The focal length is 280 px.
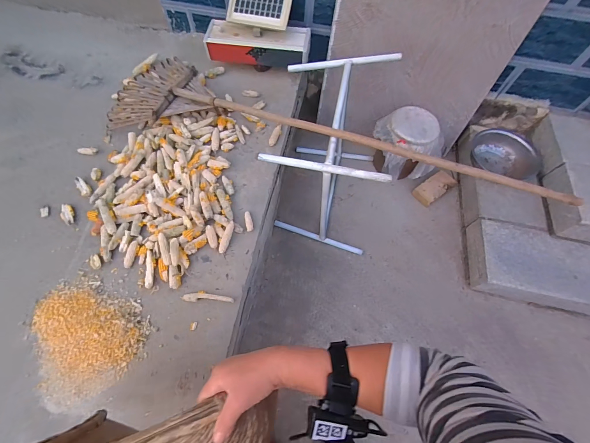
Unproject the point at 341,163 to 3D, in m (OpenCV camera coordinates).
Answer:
(0.266, -0.328, 1.591)

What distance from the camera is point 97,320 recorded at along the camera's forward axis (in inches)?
34.24

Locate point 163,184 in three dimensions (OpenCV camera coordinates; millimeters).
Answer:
(-497, -140, 1057)

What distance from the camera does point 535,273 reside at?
3.709ft

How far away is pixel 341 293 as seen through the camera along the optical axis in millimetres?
1255

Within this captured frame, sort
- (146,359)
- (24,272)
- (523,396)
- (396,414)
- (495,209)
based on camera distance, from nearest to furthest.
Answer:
1. (396,414)
2. (146,359)
3. (24,272)
4. (523,396)
5. (495,209)

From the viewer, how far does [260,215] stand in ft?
3.44

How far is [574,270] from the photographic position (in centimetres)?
113.7

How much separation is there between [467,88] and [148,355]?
165.9 centimetres

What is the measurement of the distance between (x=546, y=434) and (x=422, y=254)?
4.044 ft

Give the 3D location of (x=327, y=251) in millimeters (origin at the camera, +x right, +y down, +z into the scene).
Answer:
(155, 144, 1355)

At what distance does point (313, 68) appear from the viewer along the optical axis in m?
1.17

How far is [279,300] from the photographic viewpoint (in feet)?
4.01

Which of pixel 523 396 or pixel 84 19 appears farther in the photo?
pixel 84 19

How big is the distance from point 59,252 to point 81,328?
31.2 cm

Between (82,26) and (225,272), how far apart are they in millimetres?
1471

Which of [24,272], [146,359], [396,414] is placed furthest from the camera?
[24,272]

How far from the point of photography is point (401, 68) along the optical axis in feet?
4.22

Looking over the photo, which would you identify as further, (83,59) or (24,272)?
(83,59)

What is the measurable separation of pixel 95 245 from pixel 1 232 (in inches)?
13.23

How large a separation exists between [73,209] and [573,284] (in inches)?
76.29

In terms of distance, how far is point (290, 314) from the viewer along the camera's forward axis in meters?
1.20

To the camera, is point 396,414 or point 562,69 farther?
point 562,69
